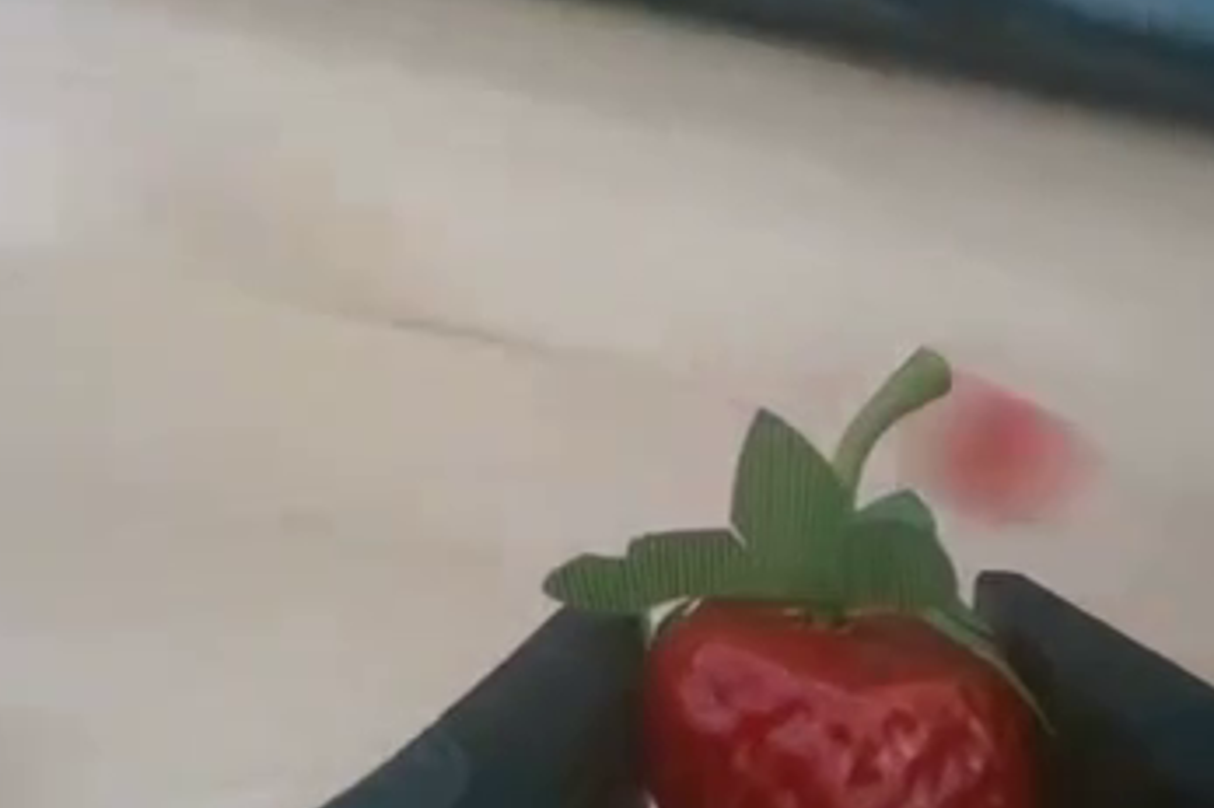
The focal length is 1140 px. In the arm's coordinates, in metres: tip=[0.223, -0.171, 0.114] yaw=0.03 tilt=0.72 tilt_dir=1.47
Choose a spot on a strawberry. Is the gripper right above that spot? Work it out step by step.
Strawberry: pixel (830, 792)
Going straight down, the gripper lands at: (841, 638)
Error right in the image ≈ -0.005 m
Error up in the image ≈ -0.016 m
Image right, in the arm's axes = (cos(yaw), sin(yaw)) = (cos(0.03), sin(0.03)) = (1.000, 0.030)
Image up, in the arm's axes = (-sin(yaw), cos(yaw)) = (-0.030, 1.000)
Move = error right × image right + error up × image up = -0.005 × (1.000, 0.030) + (-0.016) × (-0.030, 1.000) = (-0.005, -0.016) m
Goal = tip + move = (0.223, -0.171) + (-0.005, -0.016) = (0.218, -0.187) m
Length of the move = √((-0.005)² + (-0.016)²) = 0.017 m
Lined up (within 0.02 m)? 0.017 < 0.02, so yes
